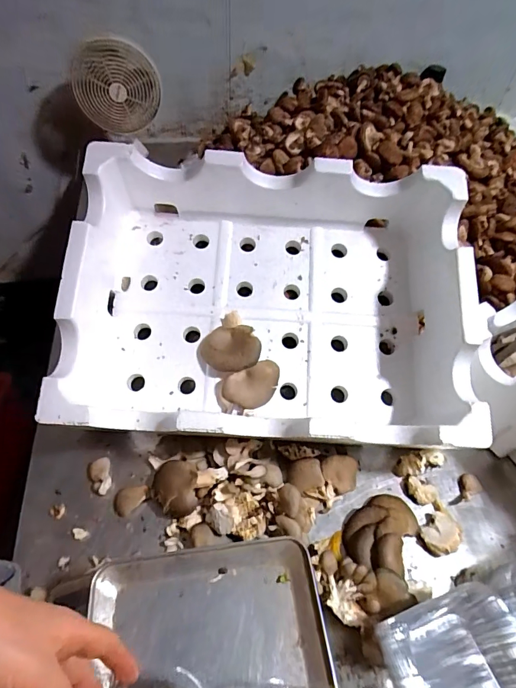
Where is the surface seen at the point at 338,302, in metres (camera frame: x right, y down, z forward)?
(0.140, -0.072, 0.708)

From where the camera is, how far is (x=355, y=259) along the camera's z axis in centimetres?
73.2

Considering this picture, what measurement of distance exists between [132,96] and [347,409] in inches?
35.25

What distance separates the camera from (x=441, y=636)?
1.531 ft

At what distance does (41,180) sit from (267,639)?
1.329m

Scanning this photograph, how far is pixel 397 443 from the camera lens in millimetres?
558

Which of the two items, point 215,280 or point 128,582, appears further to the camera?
point 215,280

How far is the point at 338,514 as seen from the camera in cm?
59.6

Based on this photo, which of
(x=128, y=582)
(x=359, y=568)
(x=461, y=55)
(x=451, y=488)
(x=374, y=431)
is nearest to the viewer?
(x=128, y=582)

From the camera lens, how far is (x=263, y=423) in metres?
0.561

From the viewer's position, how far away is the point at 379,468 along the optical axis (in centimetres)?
65.6

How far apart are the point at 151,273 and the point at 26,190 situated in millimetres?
838

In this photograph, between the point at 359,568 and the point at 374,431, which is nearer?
the point at 359,568

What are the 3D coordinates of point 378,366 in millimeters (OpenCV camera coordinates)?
(202, 38, 680)

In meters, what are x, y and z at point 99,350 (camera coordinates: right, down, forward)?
(-0.258, 0.010, 0.659)

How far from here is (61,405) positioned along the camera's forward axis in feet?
1.682

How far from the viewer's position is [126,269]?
0.696 meters

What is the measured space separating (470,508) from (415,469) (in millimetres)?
93

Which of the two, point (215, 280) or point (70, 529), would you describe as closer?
point (70, 529)

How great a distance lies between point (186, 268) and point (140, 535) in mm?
428

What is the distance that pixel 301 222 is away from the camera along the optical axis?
73.5cm

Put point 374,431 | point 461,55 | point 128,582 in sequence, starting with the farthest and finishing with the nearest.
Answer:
point 461,55
point 374,431
point 128,582

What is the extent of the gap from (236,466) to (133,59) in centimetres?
93.6
